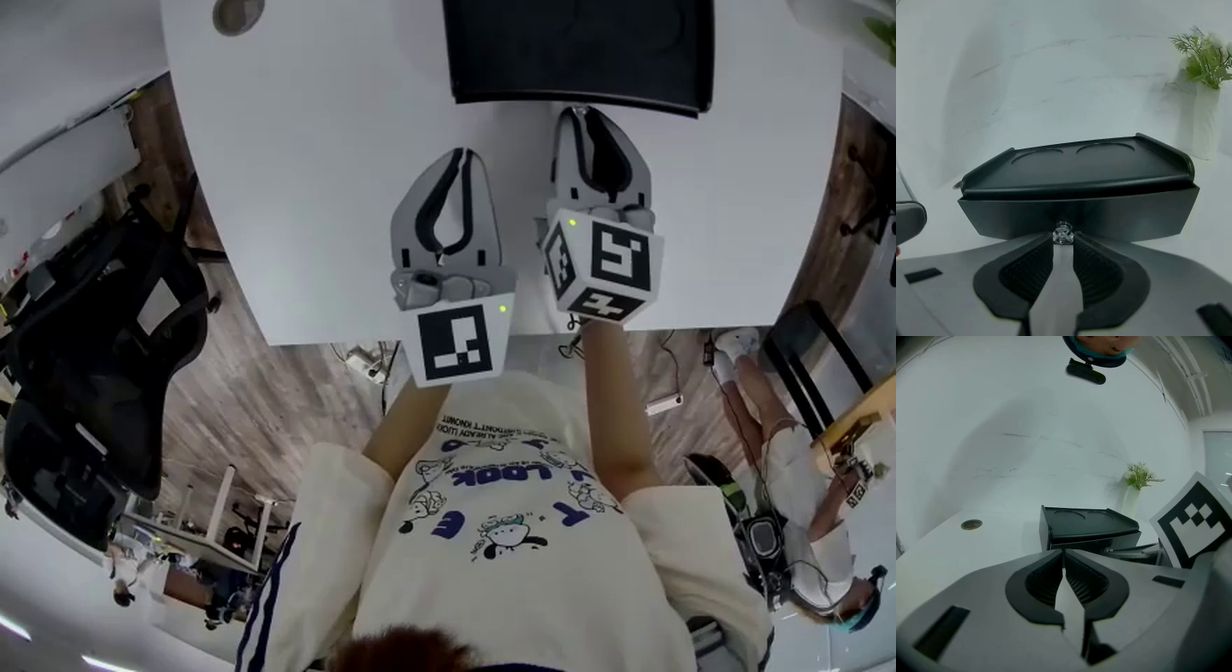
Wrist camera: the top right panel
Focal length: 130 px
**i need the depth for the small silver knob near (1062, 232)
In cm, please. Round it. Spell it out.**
eleven centimetres

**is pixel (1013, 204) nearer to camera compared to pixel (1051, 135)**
yes

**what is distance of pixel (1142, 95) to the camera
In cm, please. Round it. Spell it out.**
twenty-seven centimetres

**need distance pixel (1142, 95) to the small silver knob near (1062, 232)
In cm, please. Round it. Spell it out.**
thirty-four centimetres

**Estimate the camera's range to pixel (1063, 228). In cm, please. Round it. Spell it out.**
eleven centimetres

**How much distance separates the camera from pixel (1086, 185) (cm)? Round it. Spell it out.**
eleven centimetres

